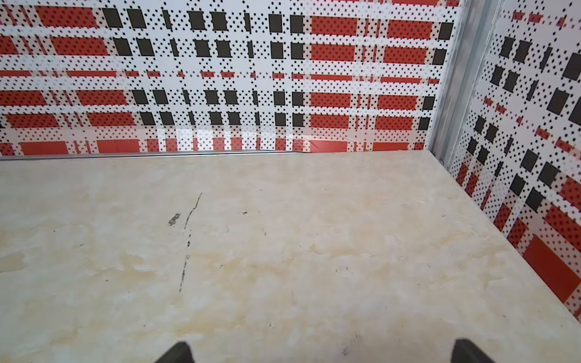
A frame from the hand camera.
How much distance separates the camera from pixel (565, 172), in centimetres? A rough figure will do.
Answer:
About 26 centimetres.
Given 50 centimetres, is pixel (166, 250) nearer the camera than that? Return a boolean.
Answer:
True
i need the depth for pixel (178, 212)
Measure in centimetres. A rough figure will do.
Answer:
About 35 centimetres.
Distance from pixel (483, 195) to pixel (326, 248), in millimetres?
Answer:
About 283 millimetres.
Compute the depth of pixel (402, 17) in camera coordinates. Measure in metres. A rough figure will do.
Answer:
About 0.41 metres.
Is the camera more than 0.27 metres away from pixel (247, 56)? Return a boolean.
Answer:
True
